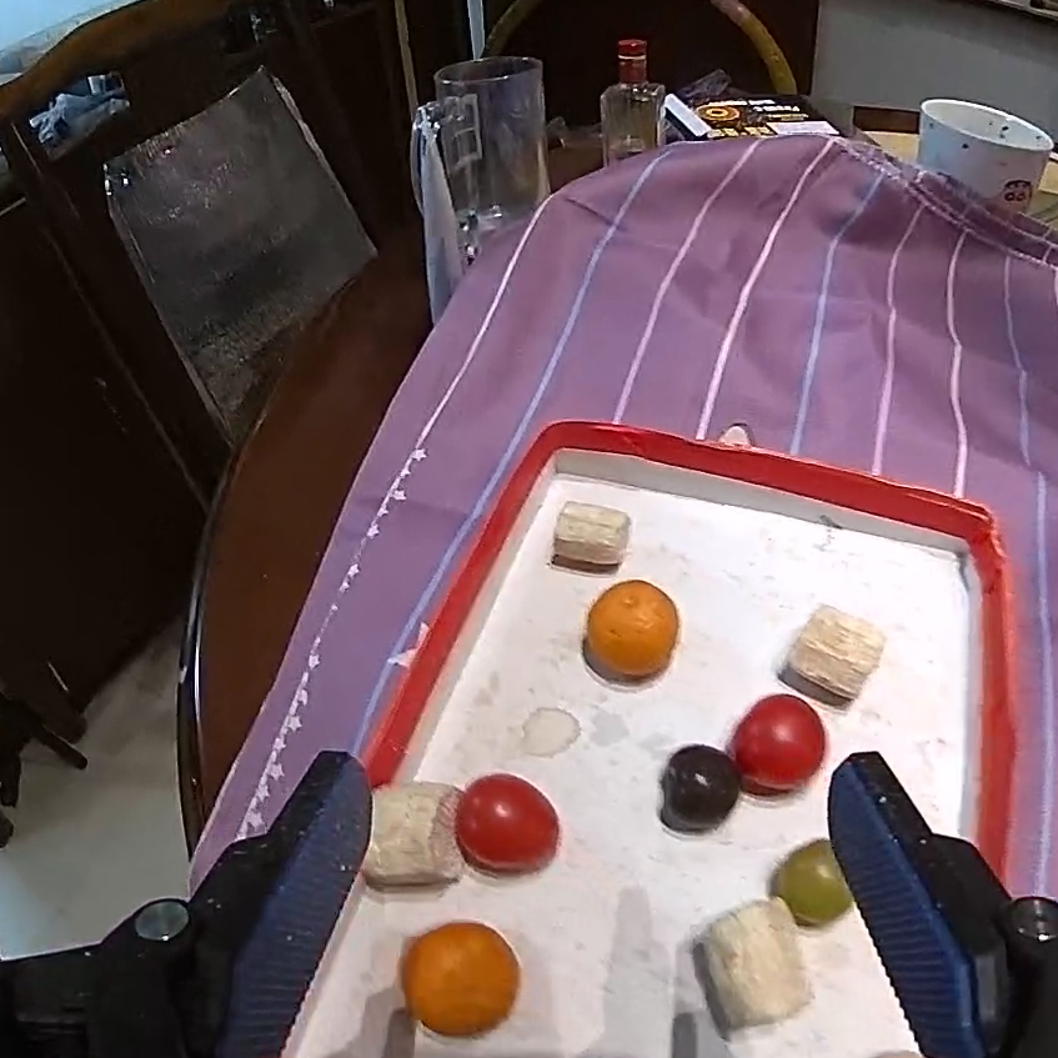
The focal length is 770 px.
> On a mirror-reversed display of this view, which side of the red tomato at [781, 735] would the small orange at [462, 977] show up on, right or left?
Right
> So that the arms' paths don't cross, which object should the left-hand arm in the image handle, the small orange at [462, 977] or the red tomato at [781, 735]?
The small orange
